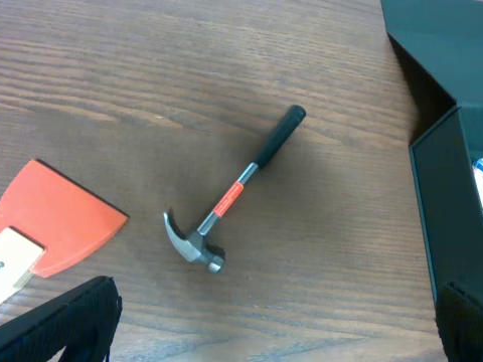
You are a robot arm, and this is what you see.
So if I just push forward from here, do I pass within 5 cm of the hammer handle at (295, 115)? yep
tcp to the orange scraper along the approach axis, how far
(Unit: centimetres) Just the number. 14.6
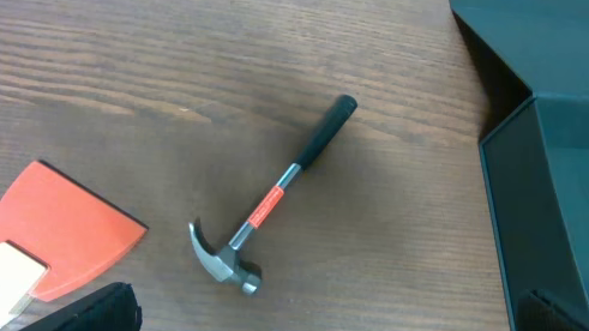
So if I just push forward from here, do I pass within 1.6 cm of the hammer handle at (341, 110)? nope
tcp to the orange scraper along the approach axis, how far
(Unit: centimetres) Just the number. 14.2
